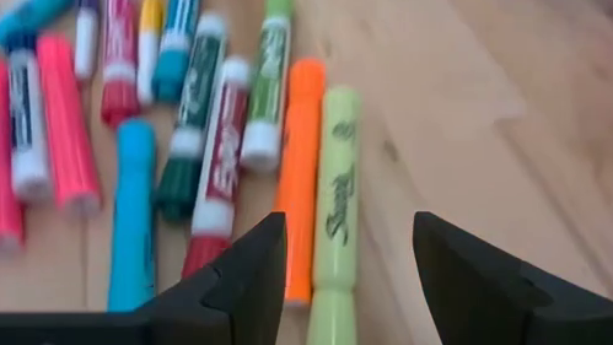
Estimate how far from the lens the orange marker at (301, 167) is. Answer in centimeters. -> 17.2 cm
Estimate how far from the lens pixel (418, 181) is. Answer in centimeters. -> 18.1 cm
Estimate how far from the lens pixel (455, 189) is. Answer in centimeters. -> 17.7 cm
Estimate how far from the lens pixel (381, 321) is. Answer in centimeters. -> 15.4 cm
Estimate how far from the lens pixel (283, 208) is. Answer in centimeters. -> 16.3 cm
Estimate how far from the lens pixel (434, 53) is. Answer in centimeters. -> 21.7 cm
